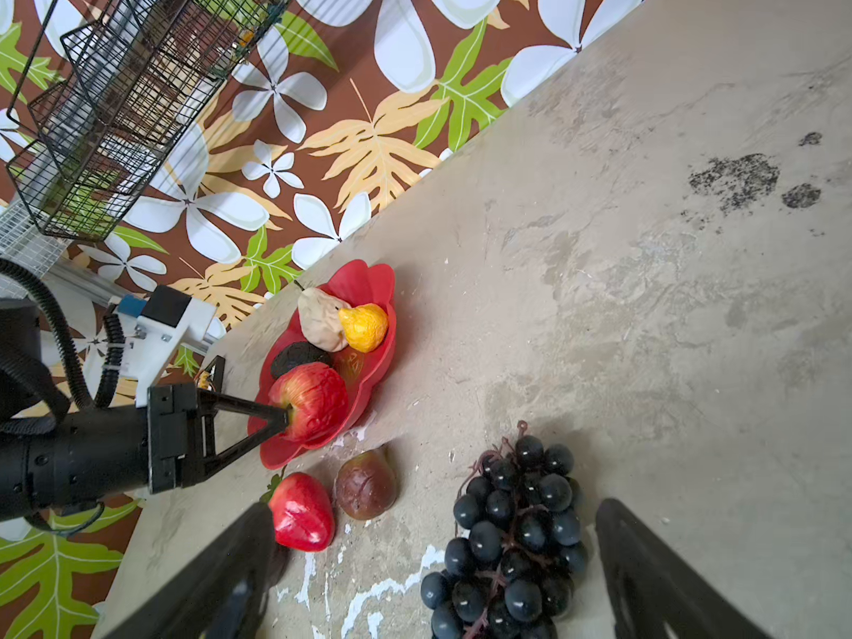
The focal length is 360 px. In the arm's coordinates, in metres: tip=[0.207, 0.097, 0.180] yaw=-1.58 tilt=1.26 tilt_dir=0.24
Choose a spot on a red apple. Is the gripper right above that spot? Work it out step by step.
Red apple: pixel (311, 401)
Spot straight below the gripper: (620, 587)
Error right in the image ≈ -0.203 m
Error up in the image ≈ 0.139 m
Image right, in the arm's axes = (cos(yaw), sin(yaw)) = (cos(-1.58), sin(-1.58)) = (-0.009, -1.000)
Image up, in the arm's axes = (-sin(yaw), cos(yaw)) = (1.000, -0.009)
Move = error right × image right + error up × image up = -0.203 × (-0.009, -1.000) + 0.139 × (1.000, -0.009) = (0.141, 0.202) m
Target = tip + move = (0.207, 0.097) + (0.141, 0.202) = (0.348, 0.299) m
Distance to move = √(0.141² + 0.202²) = 0.246 m
Lined up (within 0.02 m)? 0.246 ≥ 0.02, so no
